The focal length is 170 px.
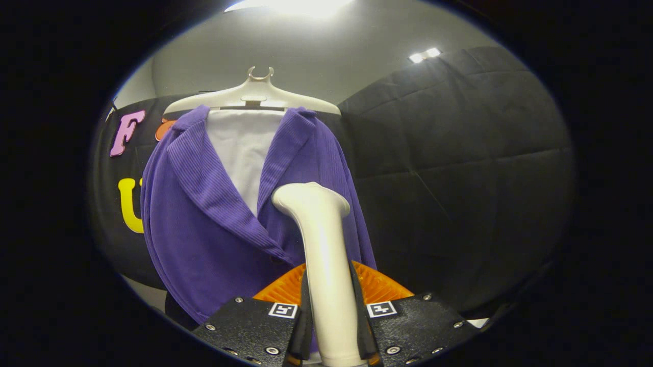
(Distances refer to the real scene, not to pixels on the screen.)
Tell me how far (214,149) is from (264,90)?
181 mm

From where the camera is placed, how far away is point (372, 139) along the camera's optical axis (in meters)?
0.765

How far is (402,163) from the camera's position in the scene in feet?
2.101

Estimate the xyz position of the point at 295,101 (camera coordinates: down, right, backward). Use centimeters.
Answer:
(-20.9, -7.4, -29.3)

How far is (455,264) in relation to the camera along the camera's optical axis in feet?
1.447

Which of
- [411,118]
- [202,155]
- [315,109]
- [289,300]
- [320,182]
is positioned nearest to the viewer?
[289,300]

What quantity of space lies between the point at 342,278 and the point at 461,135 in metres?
0.613

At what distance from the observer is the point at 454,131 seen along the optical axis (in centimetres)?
43.4

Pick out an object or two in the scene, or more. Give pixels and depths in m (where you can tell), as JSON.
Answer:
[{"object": "garment steamer", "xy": [324, 265], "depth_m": 0.107}, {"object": "white board", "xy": [239, 147], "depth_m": 0.219}, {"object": "purple jacket", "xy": [203, 225], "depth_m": 0.160}, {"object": "pale hanger", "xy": [255, 96]}]

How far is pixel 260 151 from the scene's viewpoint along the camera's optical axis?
0.232 meters

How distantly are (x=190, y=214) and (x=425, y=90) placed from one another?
32.83 inches

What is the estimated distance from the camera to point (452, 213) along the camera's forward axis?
468mm

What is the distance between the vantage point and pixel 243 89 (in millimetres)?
237

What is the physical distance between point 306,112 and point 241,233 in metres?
0.240

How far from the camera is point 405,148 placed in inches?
24.42

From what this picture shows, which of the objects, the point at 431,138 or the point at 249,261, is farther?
the point at 431,138

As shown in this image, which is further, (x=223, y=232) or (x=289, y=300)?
(x=223, y=232)

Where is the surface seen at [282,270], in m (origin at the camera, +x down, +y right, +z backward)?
(0.124, -0.065, -0.193)
